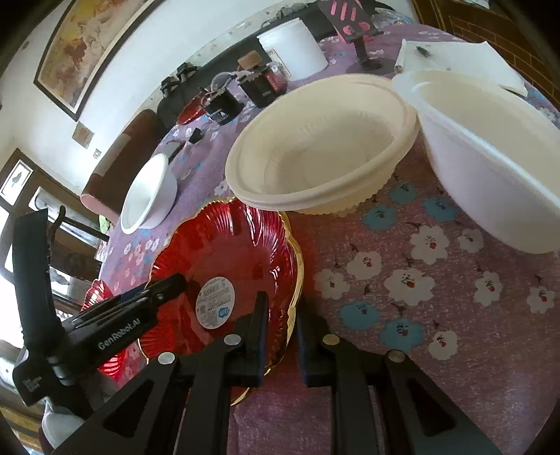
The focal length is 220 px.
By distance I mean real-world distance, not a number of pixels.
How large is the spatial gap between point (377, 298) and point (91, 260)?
103.5cm

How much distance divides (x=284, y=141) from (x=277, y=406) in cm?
21.2

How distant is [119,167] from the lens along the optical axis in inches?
45.05

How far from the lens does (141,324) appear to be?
4.24 inches

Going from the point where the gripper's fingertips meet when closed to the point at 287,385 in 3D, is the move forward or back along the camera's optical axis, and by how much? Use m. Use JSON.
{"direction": "back", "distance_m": 0.021}

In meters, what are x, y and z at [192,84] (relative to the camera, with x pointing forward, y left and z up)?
(1.141, 0.594, 1.115)

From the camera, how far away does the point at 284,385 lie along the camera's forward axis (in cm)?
10.9

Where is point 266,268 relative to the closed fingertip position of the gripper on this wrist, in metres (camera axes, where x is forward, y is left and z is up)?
(0.019, 0.008, 0.018)

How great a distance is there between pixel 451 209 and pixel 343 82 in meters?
0.135

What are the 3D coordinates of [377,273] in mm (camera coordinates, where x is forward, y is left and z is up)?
(114, -59, -18)

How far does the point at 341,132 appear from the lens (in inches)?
6.90

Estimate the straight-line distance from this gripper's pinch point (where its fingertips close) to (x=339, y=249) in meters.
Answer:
0.051

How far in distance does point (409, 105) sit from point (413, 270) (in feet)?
0.319

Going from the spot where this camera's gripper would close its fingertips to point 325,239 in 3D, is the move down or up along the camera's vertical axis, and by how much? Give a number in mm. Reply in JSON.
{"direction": "up", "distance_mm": 38}

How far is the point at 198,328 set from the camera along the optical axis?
156mm

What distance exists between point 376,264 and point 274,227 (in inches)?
2.78

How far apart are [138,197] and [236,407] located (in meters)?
0.350

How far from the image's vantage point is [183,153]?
40.1cm

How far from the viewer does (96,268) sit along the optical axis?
685 mm

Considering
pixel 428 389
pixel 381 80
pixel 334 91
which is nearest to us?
pixel 428 389

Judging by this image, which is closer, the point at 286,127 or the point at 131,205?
the point at 286,127

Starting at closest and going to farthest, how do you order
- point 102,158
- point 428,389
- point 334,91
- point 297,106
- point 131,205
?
point 428,389, point 334,91, point 297,106, point 131,205, point 102,158

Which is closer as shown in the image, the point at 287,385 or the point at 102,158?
the point at 287,385

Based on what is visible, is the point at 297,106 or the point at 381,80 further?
the point at 297,106

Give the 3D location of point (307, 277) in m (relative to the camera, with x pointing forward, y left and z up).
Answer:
(0.136, -0.020, -0.023)

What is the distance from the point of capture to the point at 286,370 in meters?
0.114

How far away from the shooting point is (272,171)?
182mm
